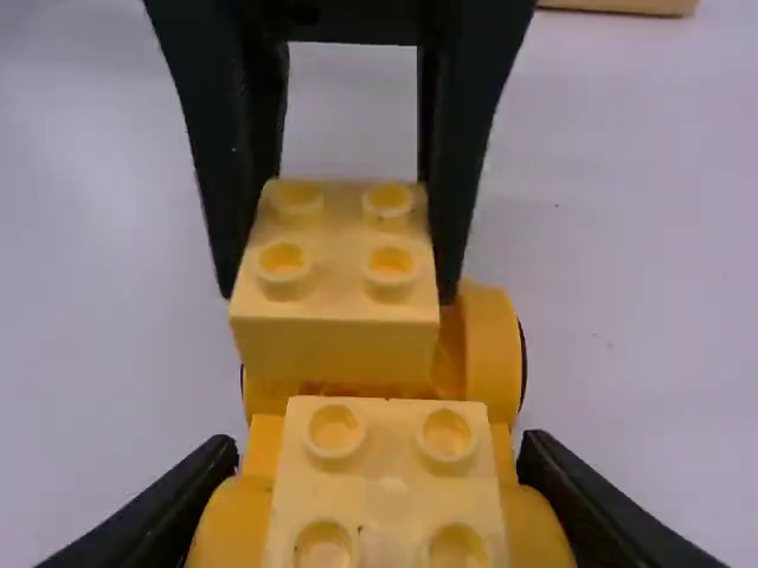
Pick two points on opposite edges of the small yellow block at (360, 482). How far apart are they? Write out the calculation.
Actual size ≈ 3.0 cm
Endpoints: (276, 482), (496, 482)
Size in pixels = 496 − 276 = 220 px
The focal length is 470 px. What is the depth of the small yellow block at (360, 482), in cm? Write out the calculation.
Depth = focal length × actual size / size in pixels = 470 × 3.0 / 220 = 6.4 cm
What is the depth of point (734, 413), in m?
0.12
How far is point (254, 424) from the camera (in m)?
0.09
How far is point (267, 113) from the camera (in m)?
0.11
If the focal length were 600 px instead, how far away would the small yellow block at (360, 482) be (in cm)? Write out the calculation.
Depth = focal length × actual size / size in pixels = 600 × 3.0 / 220 = 8.2 cm
